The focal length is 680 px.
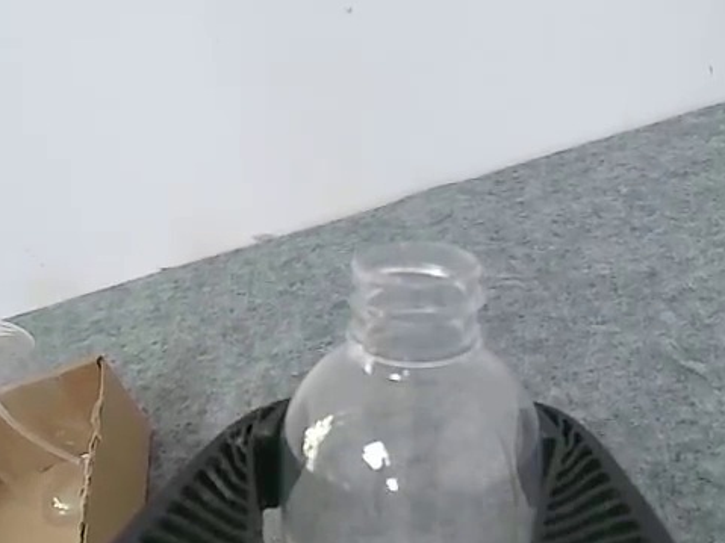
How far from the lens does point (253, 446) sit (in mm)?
114

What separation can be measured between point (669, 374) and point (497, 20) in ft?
0.79

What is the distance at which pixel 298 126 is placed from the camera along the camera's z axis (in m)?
0.44

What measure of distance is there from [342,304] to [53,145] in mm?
198

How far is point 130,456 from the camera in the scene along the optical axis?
1.038ft

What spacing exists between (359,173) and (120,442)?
229 millimetres

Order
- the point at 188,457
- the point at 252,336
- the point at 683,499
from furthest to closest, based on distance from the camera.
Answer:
the point at 252,336 > the point at 188,457 > the point at 683,499

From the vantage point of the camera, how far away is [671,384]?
28.7cm

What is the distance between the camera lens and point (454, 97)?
0.44 metres

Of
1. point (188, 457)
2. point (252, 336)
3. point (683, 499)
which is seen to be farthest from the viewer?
point (252, 336)

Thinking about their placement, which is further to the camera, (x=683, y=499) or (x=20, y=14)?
(x=20, y=14)

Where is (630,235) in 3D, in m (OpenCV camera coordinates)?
(0.151, -0.021, 0.373)

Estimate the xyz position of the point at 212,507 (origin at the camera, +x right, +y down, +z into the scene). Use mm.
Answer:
(-21, 33, 98)

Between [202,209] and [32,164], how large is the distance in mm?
99

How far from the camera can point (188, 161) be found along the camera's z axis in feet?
1.45

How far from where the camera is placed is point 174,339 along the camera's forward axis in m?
0.41

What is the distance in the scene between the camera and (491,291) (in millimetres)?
368

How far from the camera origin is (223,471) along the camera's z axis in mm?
105

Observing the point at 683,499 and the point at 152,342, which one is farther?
the point at 152,342

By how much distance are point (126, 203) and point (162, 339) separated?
0.317 ft

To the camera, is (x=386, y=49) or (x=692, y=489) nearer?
(x=692, y=489)

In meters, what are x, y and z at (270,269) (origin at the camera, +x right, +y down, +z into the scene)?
(-0.059, -0.001, 0.444)

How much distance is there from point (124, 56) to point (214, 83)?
49 millimetres
